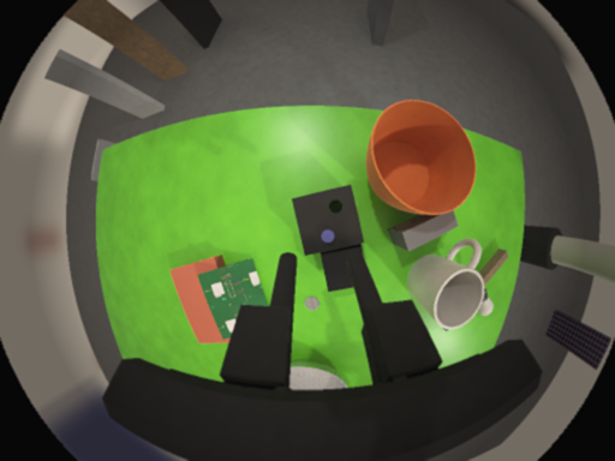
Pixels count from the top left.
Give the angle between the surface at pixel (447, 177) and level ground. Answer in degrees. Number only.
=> 82
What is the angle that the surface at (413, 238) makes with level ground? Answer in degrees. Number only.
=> 0
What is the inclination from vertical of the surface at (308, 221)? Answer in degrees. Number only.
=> 90
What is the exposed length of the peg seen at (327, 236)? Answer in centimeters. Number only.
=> 0.7
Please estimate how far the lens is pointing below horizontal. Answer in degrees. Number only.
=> 82
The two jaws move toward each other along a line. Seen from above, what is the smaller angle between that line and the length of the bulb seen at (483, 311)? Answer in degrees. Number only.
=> 61
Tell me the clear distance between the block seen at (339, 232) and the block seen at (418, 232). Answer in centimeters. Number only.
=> 4.1
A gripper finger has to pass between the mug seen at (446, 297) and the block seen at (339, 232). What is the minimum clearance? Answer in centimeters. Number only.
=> 8.8
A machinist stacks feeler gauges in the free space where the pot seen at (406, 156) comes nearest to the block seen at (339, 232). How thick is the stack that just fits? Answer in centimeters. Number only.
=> 2.2
